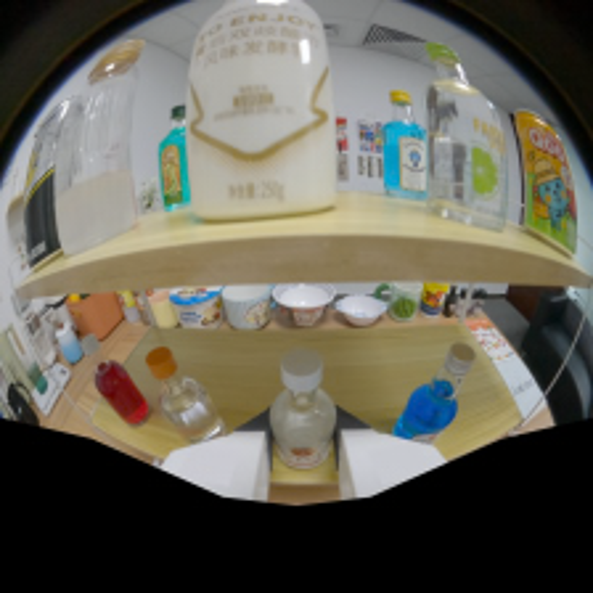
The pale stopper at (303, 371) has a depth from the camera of 11 cm.
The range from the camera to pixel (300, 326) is 57 cm.
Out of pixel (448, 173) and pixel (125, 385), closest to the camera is pixel (448, 173).
